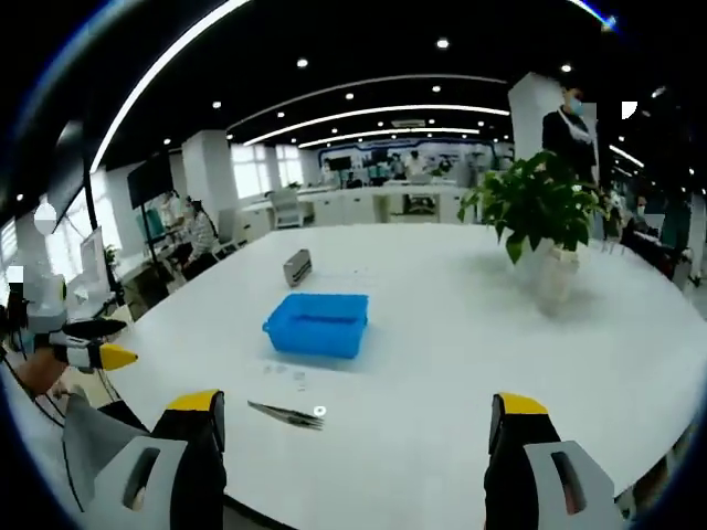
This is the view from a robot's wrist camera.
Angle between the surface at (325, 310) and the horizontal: 59°
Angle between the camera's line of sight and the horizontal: 26°
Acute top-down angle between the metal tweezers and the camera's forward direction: 74°
